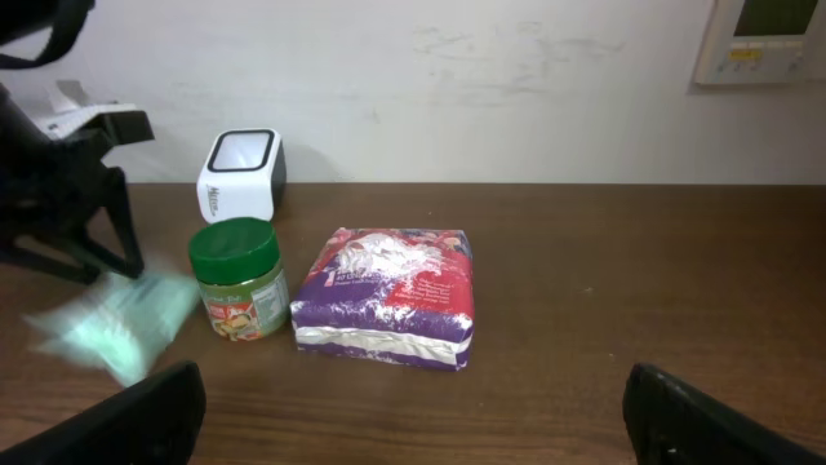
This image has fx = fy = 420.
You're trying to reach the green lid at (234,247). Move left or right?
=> Left.
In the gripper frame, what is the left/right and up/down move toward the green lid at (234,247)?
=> Left 13.2 cm, down 6.9 cm.
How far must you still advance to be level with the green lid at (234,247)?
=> 20.5 cm.
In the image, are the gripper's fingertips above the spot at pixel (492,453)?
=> Yes.
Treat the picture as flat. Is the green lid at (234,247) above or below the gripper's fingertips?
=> Above.
